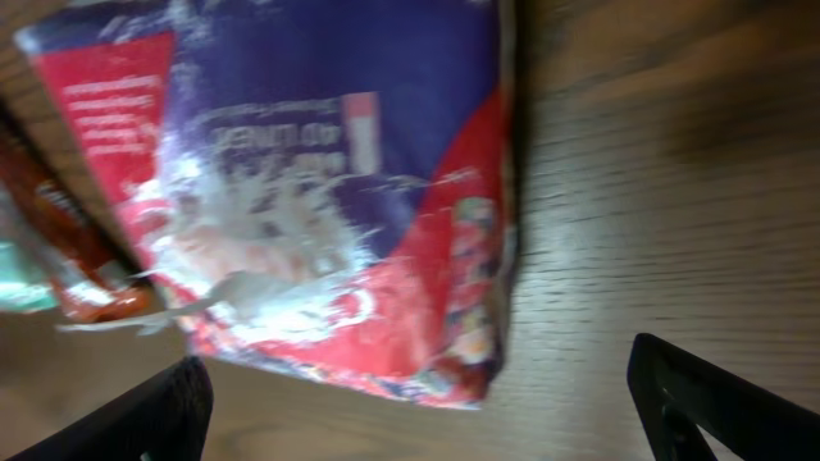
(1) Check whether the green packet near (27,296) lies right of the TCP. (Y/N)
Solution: N
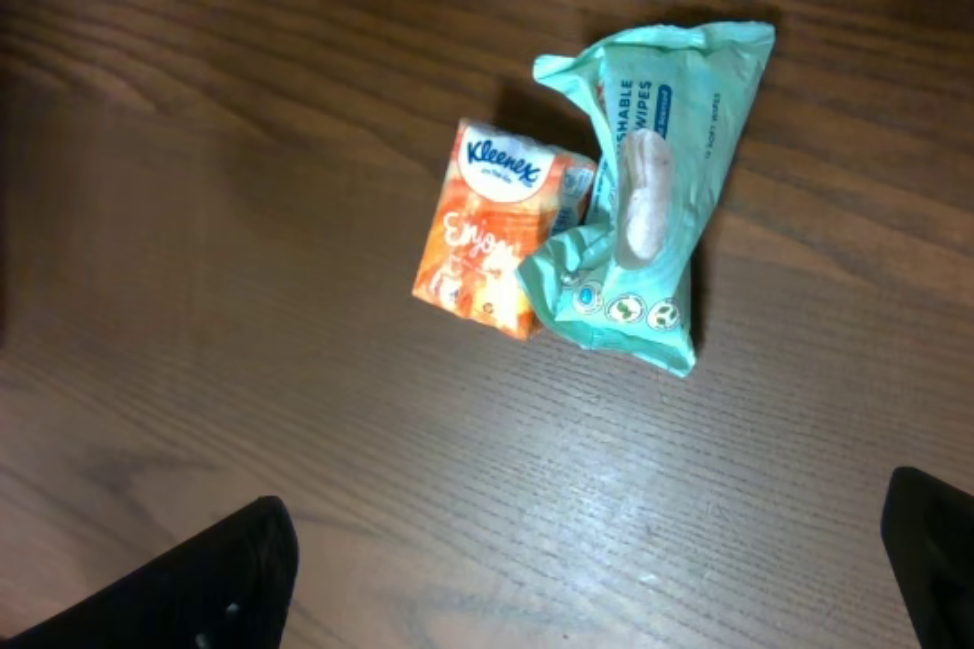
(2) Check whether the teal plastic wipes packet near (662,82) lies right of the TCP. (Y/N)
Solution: Y
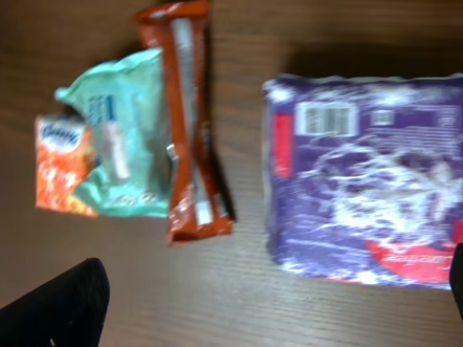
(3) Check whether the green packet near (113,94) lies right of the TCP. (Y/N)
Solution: N
